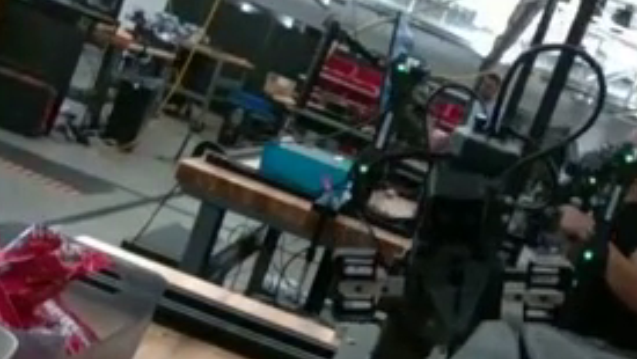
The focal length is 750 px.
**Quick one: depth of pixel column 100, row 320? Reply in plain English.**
I'd say 0.61m.

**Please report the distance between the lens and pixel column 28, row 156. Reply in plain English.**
Depth: 4.99m.

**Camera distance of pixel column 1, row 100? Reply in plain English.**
It's about 5.43m away.

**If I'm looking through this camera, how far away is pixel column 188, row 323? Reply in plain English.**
Looks like 0.77m.

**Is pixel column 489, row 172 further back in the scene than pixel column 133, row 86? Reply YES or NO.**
NO

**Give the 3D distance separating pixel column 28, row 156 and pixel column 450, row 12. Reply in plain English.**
About 2.82m.

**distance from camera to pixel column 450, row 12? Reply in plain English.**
Somewhere near 5.10m.

